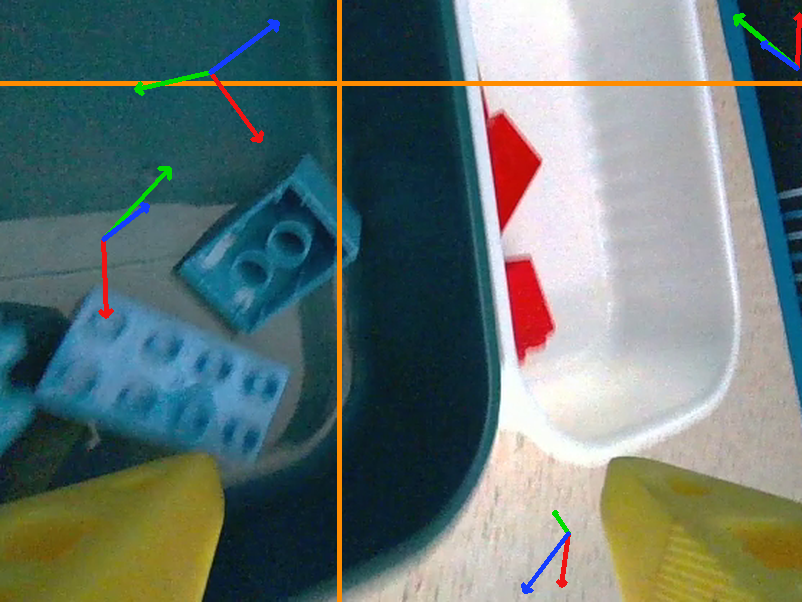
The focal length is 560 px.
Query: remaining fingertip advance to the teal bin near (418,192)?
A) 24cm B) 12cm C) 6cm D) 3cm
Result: B
